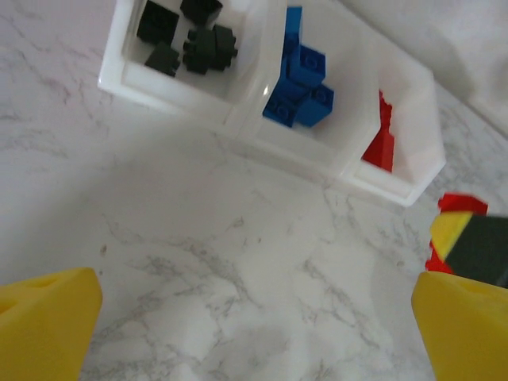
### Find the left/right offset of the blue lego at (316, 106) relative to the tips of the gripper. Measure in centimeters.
right by 6.2 cm

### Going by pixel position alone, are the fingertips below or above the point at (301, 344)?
above

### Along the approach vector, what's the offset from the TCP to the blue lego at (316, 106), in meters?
0.267 m

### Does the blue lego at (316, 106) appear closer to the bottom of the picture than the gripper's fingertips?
no

